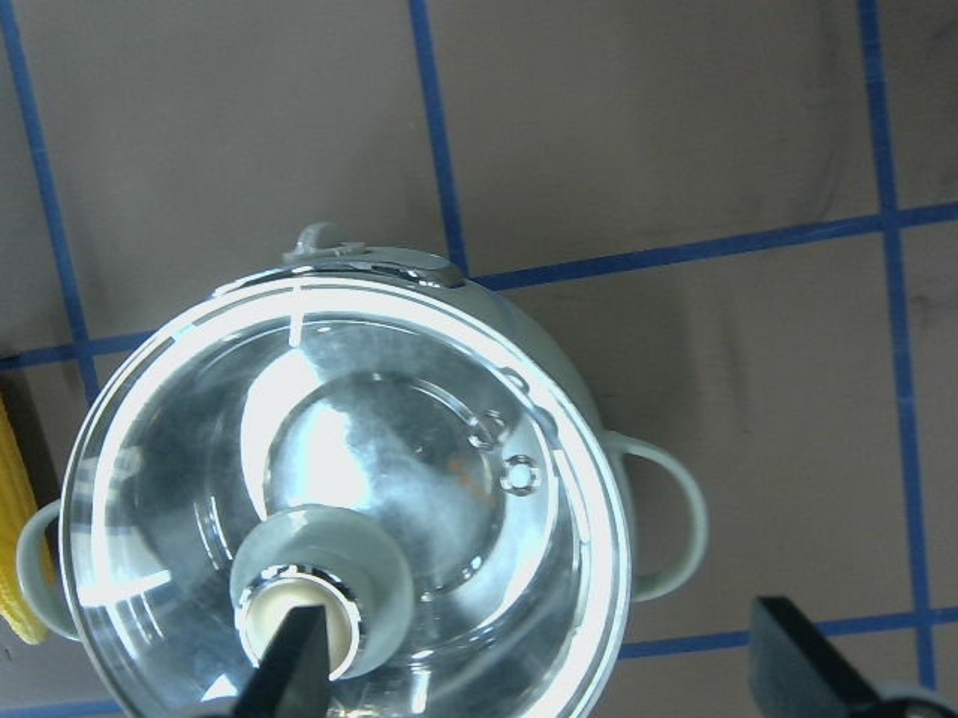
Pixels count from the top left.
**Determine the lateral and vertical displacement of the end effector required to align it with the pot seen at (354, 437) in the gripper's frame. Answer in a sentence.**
To line the gripper up with the pot seen at (354, 437), it should move 0.076m left and 0.002m up.

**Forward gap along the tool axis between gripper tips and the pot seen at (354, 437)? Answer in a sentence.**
Along where the gripper points, the separation between its tips and the pot seen at (354, 437) is 0.185m.

